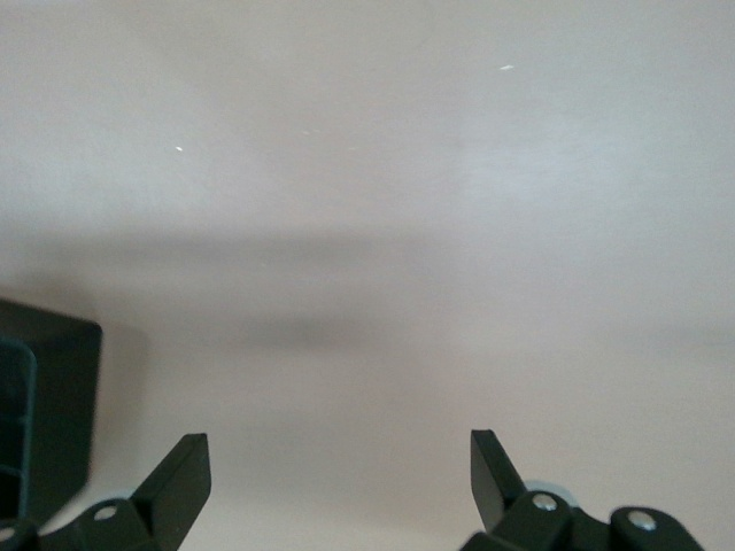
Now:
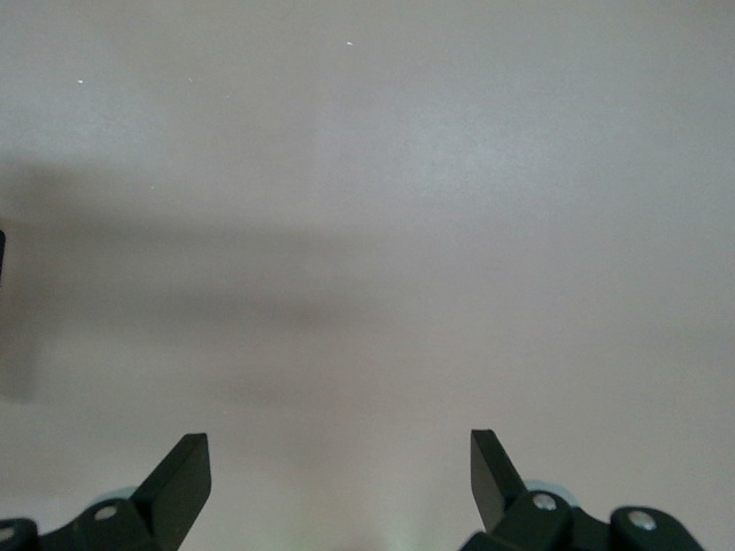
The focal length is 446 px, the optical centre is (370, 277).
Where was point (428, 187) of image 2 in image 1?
[620, 246]
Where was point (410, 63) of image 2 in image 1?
[589, 87]
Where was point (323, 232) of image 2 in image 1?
[478, 311]
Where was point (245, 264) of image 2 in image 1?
[378, 356]
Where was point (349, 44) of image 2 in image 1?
[506, 71]
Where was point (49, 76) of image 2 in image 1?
[142, 149]
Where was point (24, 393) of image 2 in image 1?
hidden
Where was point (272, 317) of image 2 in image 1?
[415, 419]
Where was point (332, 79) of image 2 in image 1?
[484, 118]
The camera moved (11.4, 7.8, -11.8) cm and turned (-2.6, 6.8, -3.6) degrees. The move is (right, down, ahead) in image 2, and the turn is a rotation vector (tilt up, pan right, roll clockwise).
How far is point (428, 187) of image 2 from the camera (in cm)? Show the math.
Match in image 1: (620, 246)
Lens distortion: small
Corrected for the turn = (620, 246) rotated by (2.6, -6.8, 3.6) degrees = (557, 241)
Parallax in x = 557 - 428 = 129 px
Pixels from centre = 557 - 370 = 187 px
Depth = (focal length * move right - pixels from centre * move ahead) / parallax = (446 * 11.4 - 187 * (-11.8)) / 129 = (5084.4 - (-2206.6)) / 129 = 7291 / 129 = 56.5 cm
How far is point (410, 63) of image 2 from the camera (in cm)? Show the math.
Match in image 1: (589, 87)
Lens distortion: small
Corrected for the turn = (589, 87) rotated by (2.6, -6.8, 3.6) degrees = (542, 85)
Parallax in x = 542 - 410 = 132 px
Pixels from centre = 542 - 370 = 172 px
Depth = (focal length * move right - pixels from centre * move ahead) / parallax = (446 * 11.4 - 172 * (-11.8)) / 132 = (5084.4 - (-2029.6)) / 132 = 7114 / 132 = 53.9 cm
